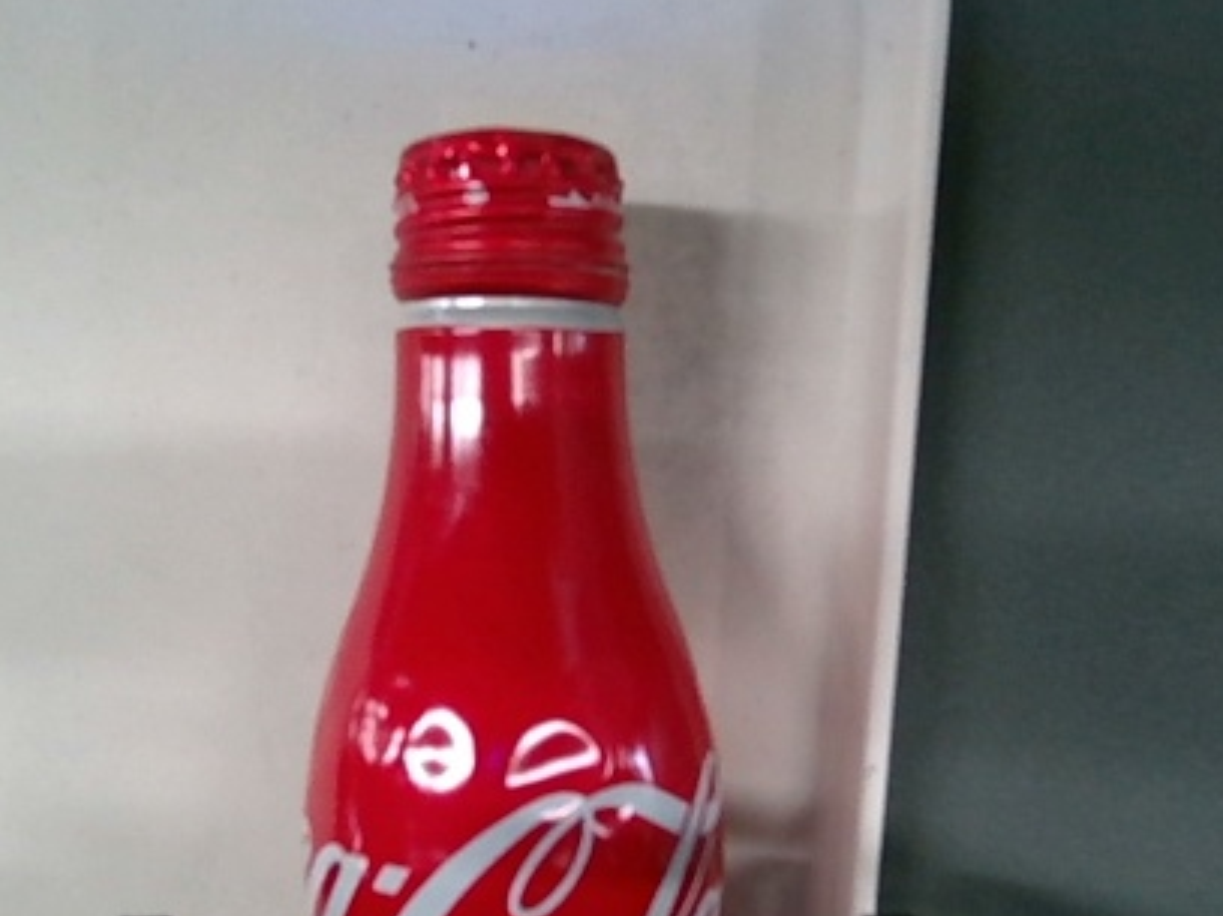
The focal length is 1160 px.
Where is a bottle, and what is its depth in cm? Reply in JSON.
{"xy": [515, 779], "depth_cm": 12.7}
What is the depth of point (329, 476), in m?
0.18
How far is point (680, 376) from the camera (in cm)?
17.6
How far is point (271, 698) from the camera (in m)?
0.19
